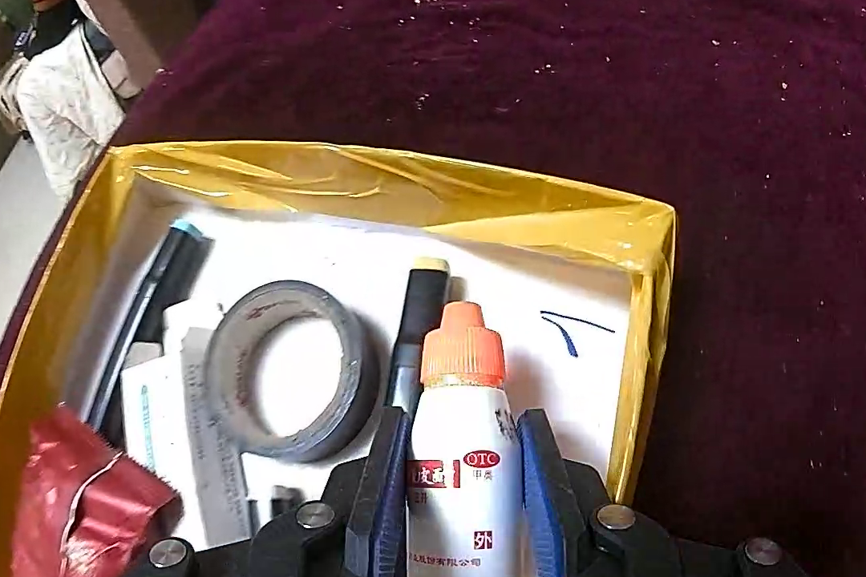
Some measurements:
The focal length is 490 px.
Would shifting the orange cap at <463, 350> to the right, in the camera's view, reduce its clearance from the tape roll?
No.

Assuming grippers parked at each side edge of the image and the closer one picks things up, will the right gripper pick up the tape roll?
No.

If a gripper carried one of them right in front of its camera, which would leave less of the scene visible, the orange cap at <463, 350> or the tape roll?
The tape roll.

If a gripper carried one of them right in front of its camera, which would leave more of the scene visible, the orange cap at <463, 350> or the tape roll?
The orange cap.

